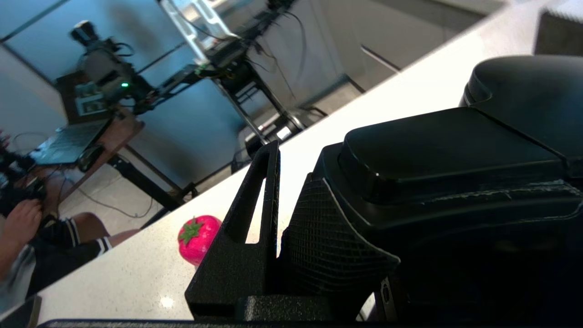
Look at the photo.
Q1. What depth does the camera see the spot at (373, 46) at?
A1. Approx. 119.2 cm.

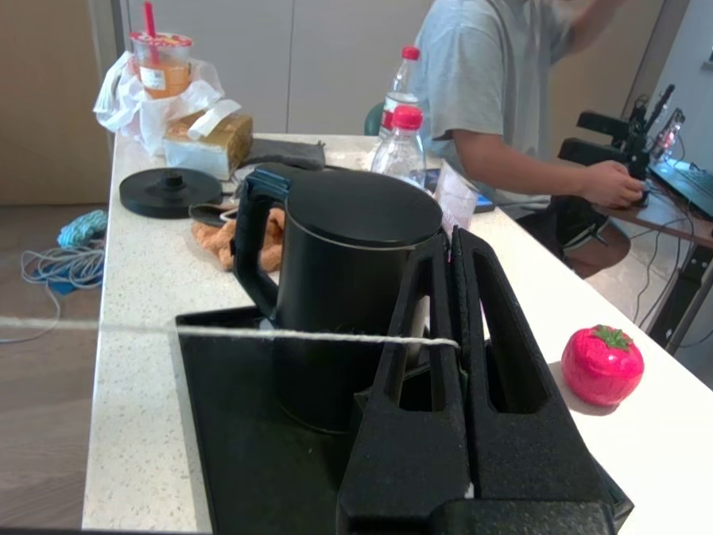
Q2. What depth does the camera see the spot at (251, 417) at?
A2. Approx. 44.4 cm.

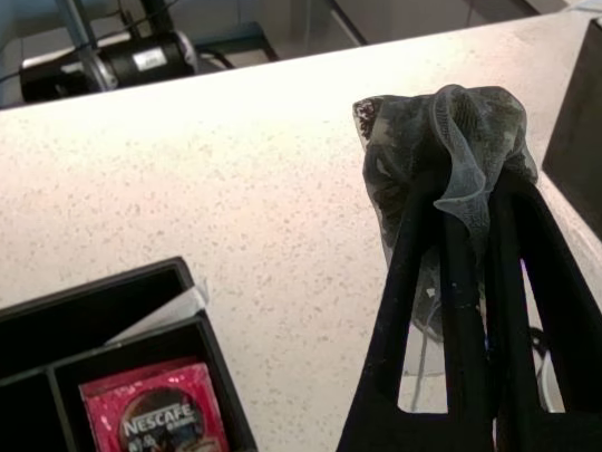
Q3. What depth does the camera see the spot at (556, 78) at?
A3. Approx. 69.7 cm.

